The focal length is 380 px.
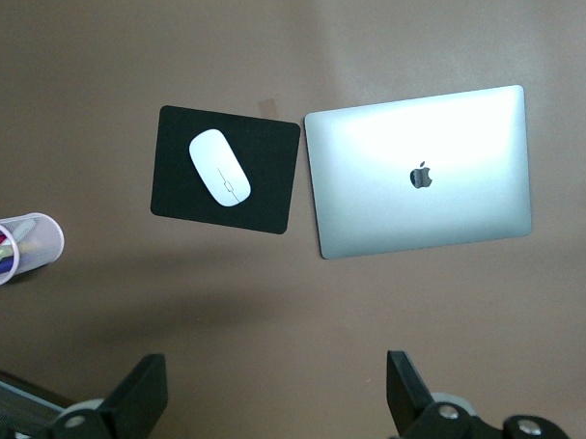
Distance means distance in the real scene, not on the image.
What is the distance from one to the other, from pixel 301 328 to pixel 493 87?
44.2cm

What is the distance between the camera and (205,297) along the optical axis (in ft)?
1.882

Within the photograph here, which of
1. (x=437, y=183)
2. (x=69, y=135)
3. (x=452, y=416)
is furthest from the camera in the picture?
(x=69, y=135)

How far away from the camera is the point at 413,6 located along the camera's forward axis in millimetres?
500

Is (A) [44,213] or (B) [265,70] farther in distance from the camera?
(A) [44,213]

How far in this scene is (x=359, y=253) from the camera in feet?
1.786

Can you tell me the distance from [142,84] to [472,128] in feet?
1.546

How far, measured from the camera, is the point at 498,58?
50.1cm

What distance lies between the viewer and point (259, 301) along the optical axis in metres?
0.569

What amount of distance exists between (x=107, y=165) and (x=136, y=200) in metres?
0.066

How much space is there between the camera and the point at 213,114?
537 mm

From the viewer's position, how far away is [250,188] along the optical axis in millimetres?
536

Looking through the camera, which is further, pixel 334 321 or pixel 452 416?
pixel 334 321

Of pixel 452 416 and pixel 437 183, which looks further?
pixel 437 183

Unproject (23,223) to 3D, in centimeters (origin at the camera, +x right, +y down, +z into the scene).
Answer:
(-38.2, 0.6, 53.6)

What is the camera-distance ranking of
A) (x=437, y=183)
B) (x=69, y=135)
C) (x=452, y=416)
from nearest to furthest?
(x=452, y=416) → (x=437, y=183) → (x=69, y=135)

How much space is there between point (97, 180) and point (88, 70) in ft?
0.519

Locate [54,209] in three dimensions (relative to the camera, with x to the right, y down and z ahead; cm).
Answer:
(-36.3, -1.5, 57.4)

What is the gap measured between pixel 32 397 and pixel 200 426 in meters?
0.261

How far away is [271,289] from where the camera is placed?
565mm

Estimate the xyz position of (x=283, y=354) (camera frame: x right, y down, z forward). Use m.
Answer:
(-0.015, 0.209, 0.576)

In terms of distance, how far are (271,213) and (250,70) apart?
204mm

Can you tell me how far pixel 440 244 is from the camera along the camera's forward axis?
0.534m
